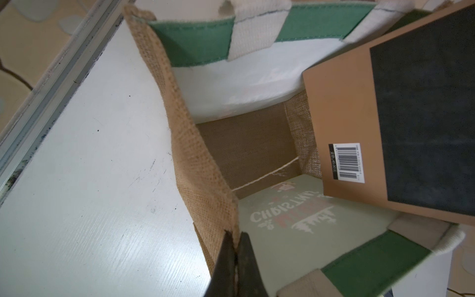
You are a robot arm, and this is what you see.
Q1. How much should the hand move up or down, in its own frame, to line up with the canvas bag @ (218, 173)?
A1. up 3.9 centimeters

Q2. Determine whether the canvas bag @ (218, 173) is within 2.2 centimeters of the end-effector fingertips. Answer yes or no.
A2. no

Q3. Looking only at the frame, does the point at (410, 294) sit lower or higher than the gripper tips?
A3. lower

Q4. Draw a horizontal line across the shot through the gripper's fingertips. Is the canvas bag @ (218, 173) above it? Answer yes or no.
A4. yes

